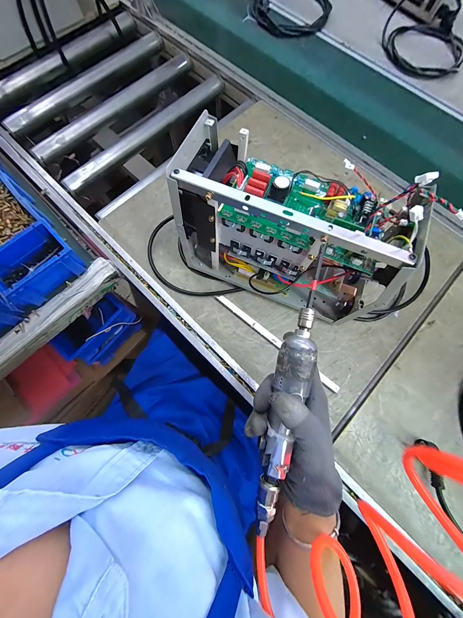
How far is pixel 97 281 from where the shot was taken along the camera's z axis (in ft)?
1.554

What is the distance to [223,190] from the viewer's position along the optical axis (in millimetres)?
279

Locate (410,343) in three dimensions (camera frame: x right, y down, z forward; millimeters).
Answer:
(377, 72, 470)

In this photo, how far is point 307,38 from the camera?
736 millimetres

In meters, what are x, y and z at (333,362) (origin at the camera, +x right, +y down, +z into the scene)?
(0.210, 0.110, 0.459)

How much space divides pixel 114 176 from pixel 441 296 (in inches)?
45.97

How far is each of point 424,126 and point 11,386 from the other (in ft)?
4.886

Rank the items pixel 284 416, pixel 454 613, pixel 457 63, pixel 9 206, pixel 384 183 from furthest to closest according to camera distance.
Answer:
pixel 457 63
pixel 384 183
pixel 9 206
pixel 454 613
pixel 284 416

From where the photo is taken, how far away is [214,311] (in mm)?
486

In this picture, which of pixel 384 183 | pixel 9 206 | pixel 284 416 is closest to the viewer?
pixel 284 416

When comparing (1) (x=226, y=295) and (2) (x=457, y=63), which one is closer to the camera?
(1) (x=226, y=295)

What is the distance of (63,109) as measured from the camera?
71.9 cm

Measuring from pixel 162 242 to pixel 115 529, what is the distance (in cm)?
49.6

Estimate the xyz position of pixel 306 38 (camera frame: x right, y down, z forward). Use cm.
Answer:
(24.7, -89.0, 73.6)

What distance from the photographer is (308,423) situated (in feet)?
0.637

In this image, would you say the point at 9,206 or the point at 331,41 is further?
the point at 331,41

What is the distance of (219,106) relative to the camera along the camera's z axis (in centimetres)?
75.6

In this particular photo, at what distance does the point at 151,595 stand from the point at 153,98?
1125 mm

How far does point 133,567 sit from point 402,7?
4.751 feet

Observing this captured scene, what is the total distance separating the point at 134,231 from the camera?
0.542m

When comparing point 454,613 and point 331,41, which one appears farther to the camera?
point 331,41

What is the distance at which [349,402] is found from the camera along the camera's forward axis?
1.448ft

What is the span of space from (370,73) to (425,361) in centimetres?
85.6
